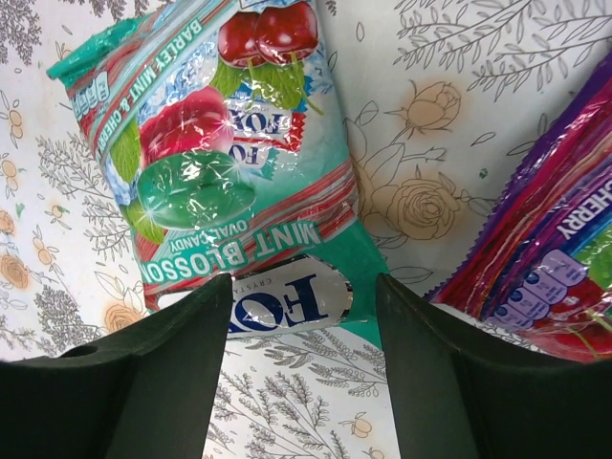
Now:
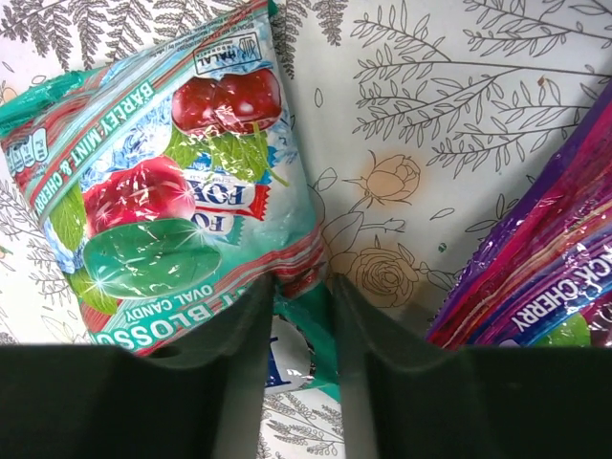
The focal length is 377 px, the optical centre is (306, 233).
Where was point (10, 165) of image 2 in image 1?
[76, 110]
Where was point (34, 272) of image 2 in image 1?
[89, 228]
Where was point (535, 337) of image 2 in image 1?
[582, 243]
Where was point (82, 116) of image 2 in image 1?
[139, 55]
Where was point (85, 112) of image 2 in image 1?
[141, 51]
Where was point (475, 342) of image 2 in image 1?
[520, 258]
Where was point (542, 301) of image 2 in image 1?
[589, 205]
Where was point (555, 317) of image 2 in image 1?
[602, 220]
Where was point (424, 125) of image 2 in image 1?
[464, 50]
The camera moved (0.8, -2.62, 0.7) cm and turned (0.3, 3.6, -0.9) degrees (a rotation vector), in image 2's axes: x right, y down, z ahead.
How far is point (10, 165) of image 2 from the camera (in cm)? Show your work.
In image 1: (76, 110)
Lens distortion: small
With the camera's turn undone = (76, 110) rotated by (-0.3, -3.6, 0.9) degrees = (45, 103)
Parallax in y = 103 - 165 = -62 px
Pixels from centre = 103 - 233 = -130 px
Depth = (focal length * move down - pixels from centre * move ahead) / parallax = (377 * (-2.62) - (-130) * 0.7) / (-62) = (-987.74 - (-91)) / (-62) = -896.74 / (-62) = 14.5 cm
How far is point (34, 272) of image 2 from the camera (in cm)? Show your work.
In image 1: (89, 228)
Lens distortion: small
With the camera's turn undone = (89, 228) rotated by (-0.3, -3.6, 0.9) degrees = (56, 226)
Parallax in y = 226 - 272 = -46 px
Pixels from centre = 226 - 233 = -7 px
Depth = (focal length * move down - pixels from centre * move ahead) / parallax = (377 * (-2.62) - (-7) * 0.7) / (-46) = (-987.74 - (-4.9)) / (-46) = -982.84 / (-46) = 21.4 cm
